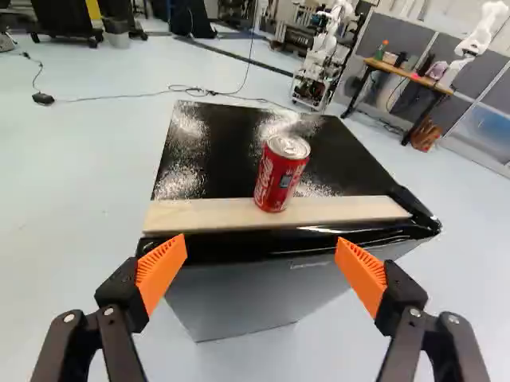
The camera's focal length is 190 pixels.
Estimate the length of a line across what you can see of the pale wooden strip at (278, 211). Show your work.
Real span ≈ 42.7 cm
Endpoints: (146, 217), (401, 207)
Span in the image = sqrt((401 - 146)^2 + (217 - 207)^2) = 255 px
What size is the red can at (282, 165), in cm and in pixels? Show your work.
Real span ≈ 11.0 cm
Endpoints: (271, 211), (290, 136)
Span in the image = sqrt((290 - 271)^2 + (211 - 136)^2) = 77 px
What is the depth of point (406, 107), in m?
2.78
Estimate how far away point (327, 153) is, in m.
0.45
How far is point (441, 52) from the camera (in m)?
2.23
